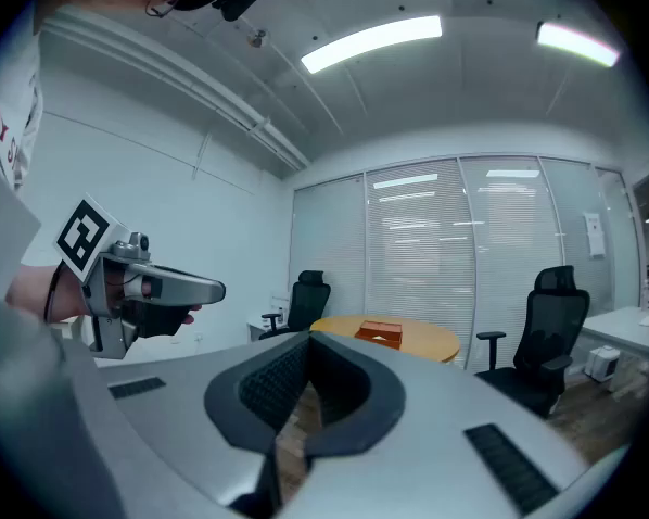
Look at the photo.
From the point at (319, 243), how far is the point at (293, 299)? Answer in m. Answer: 0.78
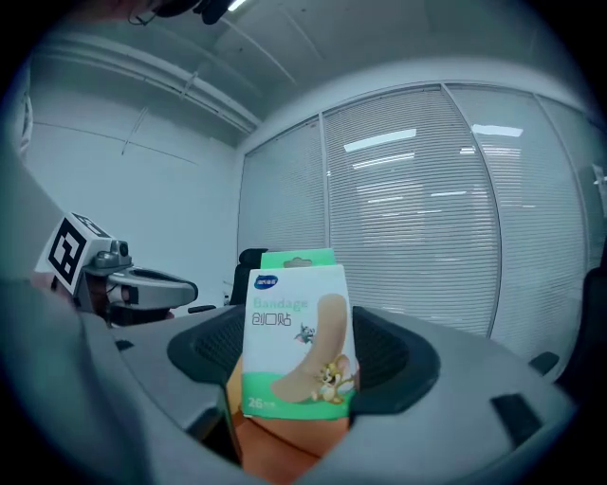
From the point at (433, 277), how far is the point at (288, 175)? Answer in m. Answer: 1.34
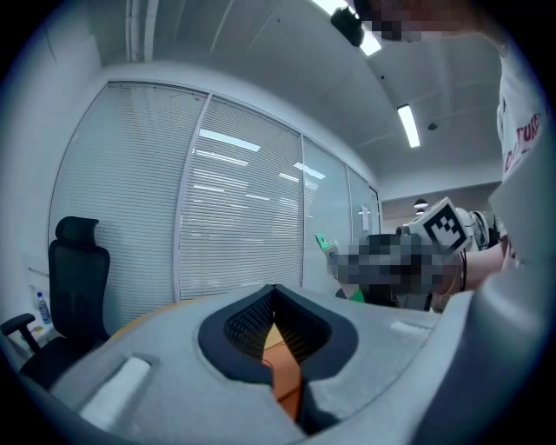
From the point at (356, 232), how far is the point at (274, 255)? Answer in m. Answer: 1.73
